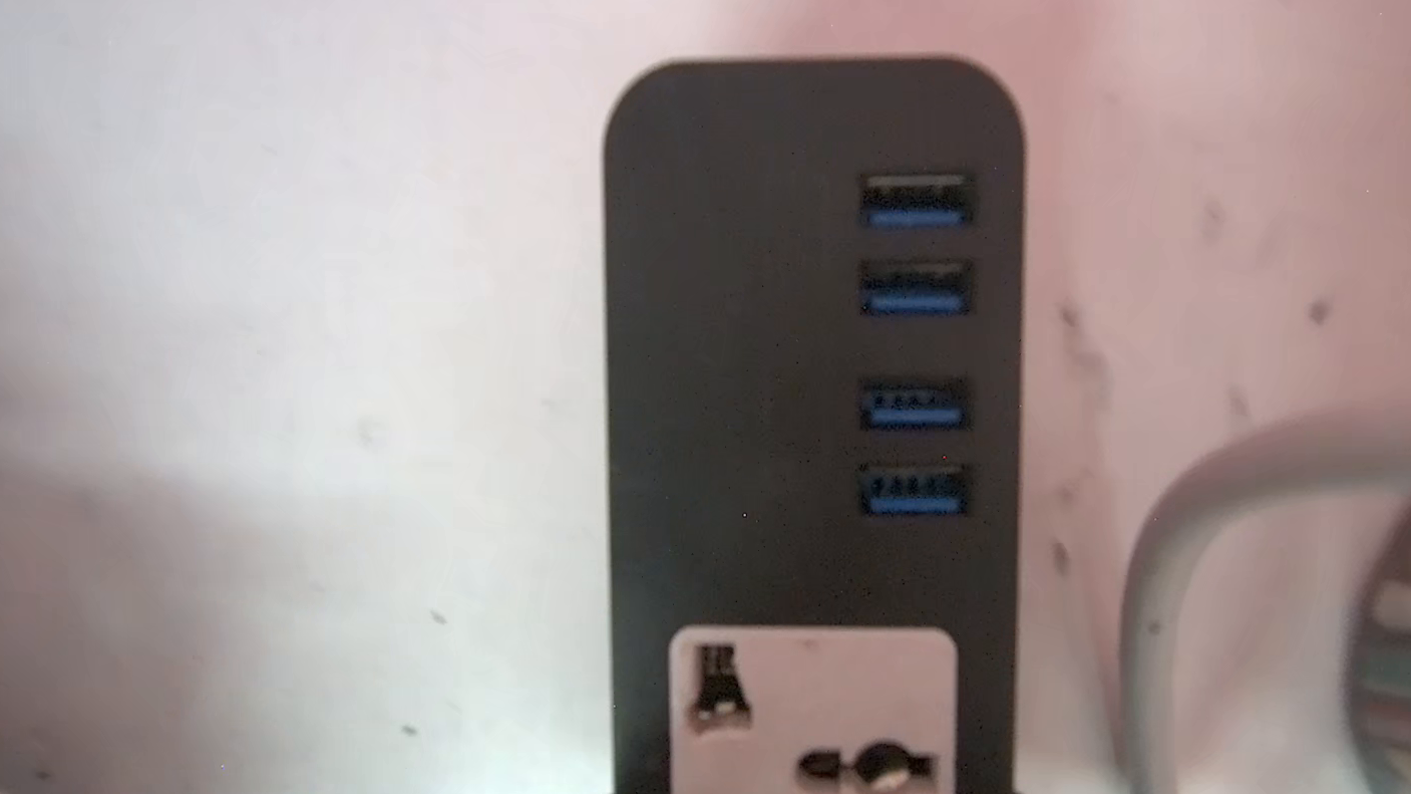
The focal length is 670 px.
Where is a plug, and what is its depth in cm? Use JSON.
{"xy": [814, 716], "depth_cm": 7.8}
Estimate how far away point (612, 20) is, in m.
0.103
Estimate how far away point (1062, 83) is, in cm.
10.5
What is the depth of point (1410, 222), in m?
0.107
